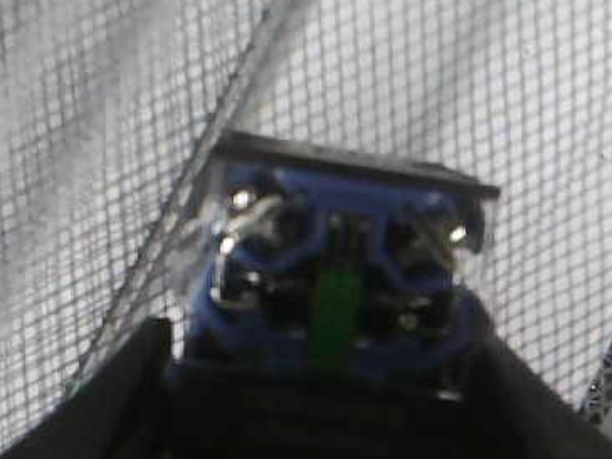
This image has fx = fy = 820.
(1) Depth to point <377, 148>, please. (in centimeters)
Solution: 24.6
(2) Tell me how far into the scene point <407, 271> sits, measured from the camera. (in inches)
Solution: 4.3
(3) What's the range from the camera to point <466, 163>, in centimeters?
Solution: 24.7
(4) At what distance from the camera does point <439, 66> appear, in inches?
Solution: 9.7
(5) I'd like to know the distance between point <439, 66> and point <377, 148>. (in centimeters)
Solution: 3.1
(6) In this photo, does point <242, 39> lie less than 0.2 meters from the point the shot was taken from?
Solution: no
